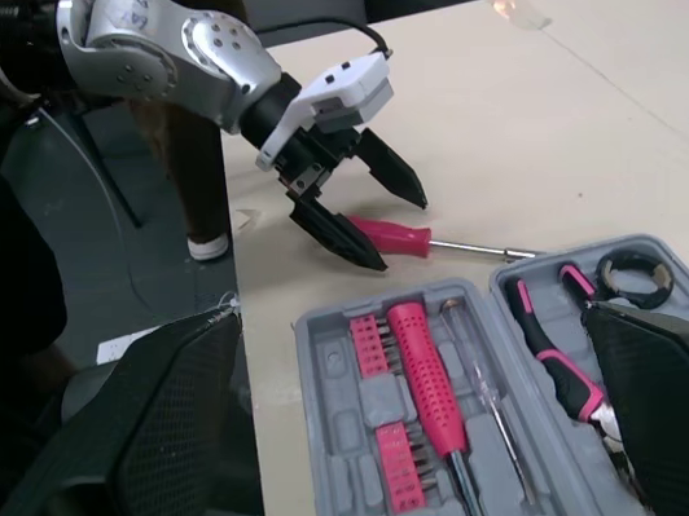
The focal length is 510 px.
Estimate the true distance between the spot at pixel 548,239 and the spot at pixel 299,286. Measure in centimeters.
My estimate is 19 cm.
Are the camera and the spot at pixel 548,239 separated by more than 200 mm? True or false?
true
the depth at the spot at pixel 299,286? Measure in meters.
About 0.37 m from the camera.
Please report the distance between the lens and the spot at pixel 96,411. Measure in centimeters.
Somewhere near 6 cm.
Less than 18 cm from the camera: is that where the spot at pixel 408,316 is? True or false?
false
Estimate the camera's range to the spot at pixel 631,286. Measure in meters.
0.31 m, roughly.
